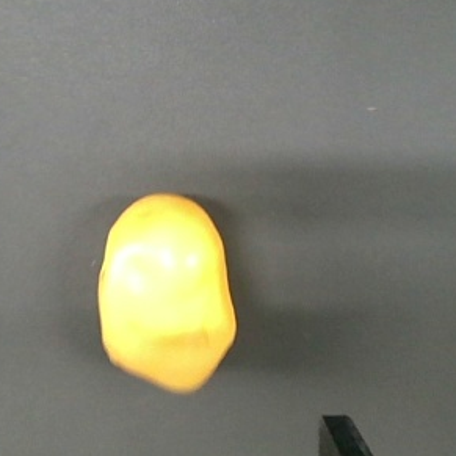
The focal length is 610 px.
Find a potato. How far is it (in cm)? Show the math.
Pixel: (165, 292)
Edges: (150, 194), (178, 392)
Apparent size = sqrt((178 - 150)^2 + (392 - 194)^2) = 200 px
Real size: about 9.2 cm
Distance from the camera = focal length * real size / apparent size = 610 * 9.2 / 200 = 28.1 cm
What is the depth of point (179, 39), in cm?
28.4
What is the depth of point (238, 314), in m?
0.318
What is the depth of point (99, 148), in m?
0.297
